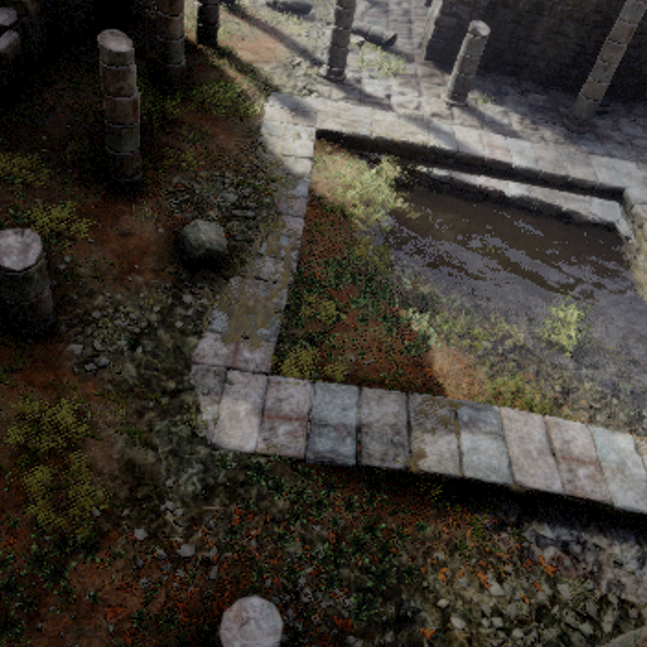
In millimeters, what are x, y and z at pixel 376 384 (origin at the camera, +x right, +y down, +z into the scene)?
(810, 885, 9181)

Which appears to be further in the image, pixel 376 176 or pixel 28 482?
pixel 376 176

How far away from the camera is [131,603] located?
6.39 metres

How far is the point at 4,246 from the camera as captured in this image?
6.95 m

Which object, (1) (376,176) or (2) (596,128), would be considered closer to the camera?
(1) (376,176)

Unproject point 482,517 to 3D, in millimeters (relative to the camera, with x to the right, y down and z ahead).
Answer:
(2051, 2464, 7995)

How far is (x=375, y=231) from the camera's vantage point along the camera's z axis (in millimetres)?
11935

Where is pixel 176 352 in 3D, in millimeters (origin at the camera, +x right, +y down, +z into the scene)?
(-2137, 388, 8582)

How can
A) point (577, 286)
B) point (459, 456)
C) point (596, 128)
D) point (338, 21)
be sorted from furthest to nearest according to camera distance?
point (596, 128)
point (338, 21)
point (577, 286)
point (459, 456)

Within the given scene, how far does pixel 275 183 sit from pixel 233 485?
6470 mm

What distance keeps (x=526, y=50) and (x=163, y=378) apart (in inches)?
606

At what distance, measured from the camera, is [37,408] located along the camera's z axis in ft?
23.7

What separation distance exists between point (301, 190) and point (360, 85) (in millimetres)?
5651

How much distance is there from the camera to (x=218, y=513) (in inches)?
285

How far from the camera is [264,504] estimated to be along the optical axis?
7.45 meters

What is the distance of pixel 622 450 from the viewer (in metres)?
8.69

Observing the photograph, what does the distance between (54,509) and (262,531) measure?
2.34 metres

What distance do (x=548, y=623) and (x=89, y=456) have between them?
5.71 metres

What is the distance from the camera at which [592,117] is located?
15753mm

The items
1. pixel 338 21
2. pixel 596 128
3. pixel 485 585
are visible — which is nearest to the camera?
pixel 485 585

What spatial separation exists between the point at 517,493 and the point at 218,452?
393 cm

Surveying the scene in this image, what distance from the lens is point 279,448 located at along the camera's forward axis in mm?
7931
